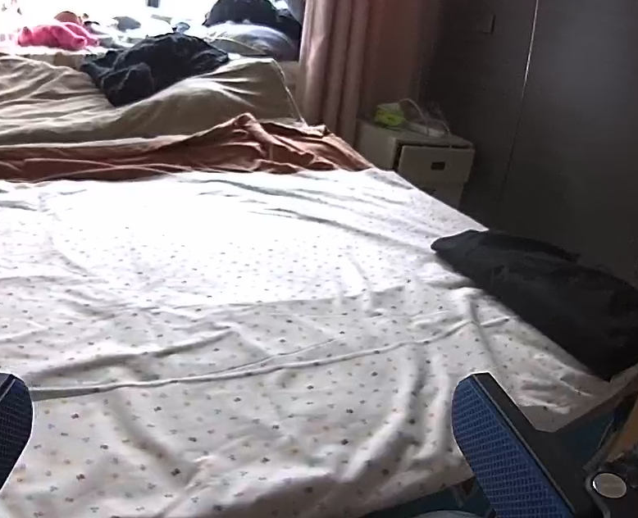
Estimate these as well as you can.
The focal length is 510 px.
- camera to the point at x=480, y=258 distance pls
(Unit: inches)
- Approximately 31.3 in.
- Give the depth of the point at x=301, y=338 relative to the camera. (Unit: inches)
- It's 23.8 in away.
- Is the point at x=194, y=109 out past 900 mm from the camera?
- Yes
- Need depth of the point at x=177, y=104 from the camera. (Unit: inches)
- I'd say 50.5 in.
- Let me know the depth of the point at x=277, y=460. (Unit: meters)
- That's 0.426 m.
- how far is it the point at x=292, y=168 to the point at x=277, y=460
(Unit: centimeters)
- Somewhere around 87.9 cm.
